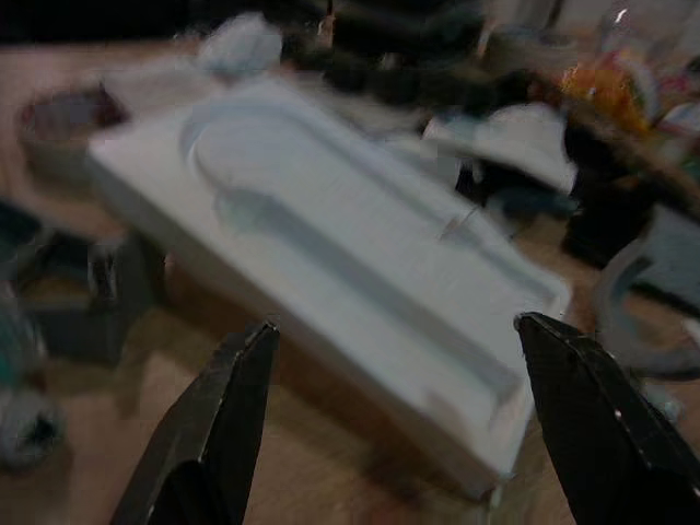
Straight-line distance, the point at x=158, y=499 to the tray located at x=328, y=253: 12.8 centimetres.
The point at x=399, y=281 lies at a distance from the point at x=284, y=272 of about 4.6 centimetres.
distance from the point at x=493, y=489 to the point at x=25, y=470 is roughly 16.0 centimetres
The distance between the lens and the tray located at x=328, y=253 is 18.4 centimetres.
